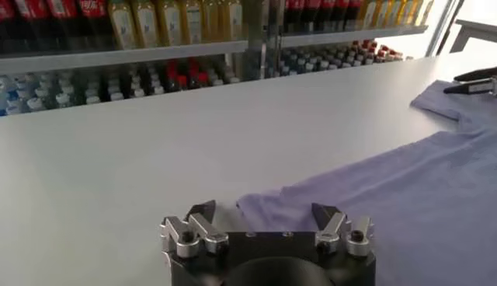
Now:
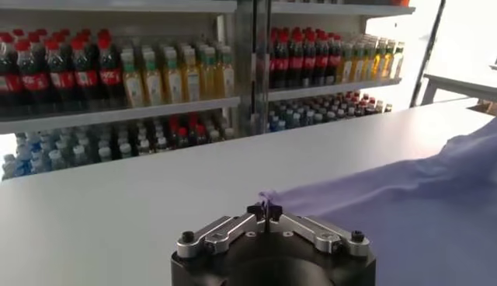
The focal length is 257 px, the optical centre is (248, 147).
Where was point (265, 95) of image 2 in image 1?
[279, 39]
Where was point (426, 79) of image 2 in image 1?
[459, 26]
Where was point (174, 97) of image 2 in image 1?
[171, 38]
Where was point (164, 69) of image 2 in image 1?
[158, 1]
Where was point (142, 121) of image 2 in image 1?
[135, 67]
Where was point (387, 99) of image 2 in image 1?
[406, 50]
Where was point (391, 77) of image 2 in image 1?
[417, 24]
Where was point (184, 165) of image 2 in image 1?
[192, 111]
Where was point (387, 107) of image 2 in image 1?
[407, 60]
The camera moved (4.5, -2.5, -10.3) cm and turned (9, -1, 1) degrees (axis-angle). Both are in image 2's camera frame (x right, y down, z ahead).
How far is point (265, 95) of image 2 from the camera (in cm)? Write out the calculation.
Same point in image 1: (279, 39)
Lens distortion: small
With the camera's turn undone = (279, 39) rotated by (-9, 1, -1) degrees = (280, 83)
Parallax in x = 280 - 265 = 15 px
Pixels from centre = 280 - 248 = 32 px
Depth = (focal length * move right - pixels from centre * move ahead) / parallax = (257 * 4.5 - 32 * (-10.3)) / 15 = (1156.5 - (-329.6)) / 15 = 1486.1 / 15 = 99.1 cm
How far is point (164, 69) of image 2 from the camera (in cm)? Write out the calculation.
Same point in image 1: (158, 1)
Lens distortion: small
With the camera's turn undone = (158, 1) rotated by (-9, 1, -1) degrees = (167, 52)
Parallax in y = 52 - 69 = -17 px
Pixels from centre = 52 - 147 = -95 px
Depth = (focal length * move down - pixels from centre * move ahead) / parallax = (257 * (-2.5) - (-95) * (-10.3)) / (-17) = (-642.5 - 978.5) / (-17) = -1621 / (-17) = 95.4 cm
